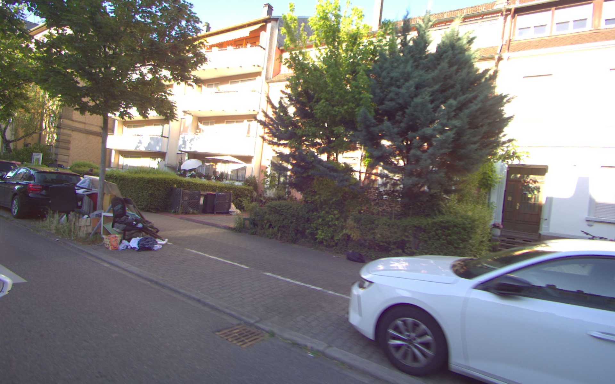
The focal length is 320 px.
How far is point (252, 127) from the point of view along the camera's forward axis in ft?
65.0

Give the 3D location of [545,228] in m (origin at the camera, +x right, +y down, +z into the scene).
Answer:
(9.30, 1.06, 12.42)

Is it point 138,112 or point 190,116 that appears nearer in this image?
point 138,112

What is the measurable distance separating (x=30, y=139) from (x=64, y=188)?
3378cm

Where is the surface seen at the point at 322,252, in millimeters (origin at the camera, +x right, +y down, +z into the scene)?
(386, 1438, 9061)

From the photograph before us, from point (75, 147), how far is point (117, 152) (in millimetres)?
5464

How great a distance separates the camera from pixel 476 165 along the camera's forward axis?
7134 millimetres

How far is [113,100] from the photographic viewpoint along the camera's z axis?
7337 millimetres

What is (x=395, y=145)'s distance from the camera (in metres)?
7.17

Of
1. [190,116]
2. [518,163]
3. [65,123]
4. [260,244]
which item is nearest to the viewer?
[260,244]

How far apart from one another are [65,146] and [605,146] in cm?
3921

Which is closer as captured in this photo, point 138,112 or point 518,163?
point 138,112

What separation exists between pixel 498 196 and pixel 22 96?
80.5 ft

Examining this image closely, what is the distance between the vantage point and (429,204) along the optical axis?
26.2 feet

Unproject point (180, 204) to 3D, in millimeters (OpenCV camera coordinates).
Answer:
(-5743, 191, 14159)

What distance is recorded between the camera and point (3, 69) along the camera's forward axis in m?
16.3

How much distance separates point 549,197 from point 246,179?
1493 cm

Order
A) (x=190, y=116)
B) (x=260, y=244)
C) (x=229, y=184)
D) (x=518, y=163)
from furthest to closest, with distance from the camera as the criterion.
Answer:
(x=190, y=116)
(x=229, y=184)
(x=518, y=163)
(x=260, y=244)

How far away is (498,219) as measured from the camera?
522 inches

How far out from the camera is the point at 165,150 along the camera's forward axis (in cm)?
2483

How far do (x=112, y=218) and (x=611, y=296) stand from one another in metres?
8.79

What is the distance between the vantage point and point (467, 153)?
695 cm

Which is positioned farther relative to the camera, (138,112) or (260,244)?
(260,244)
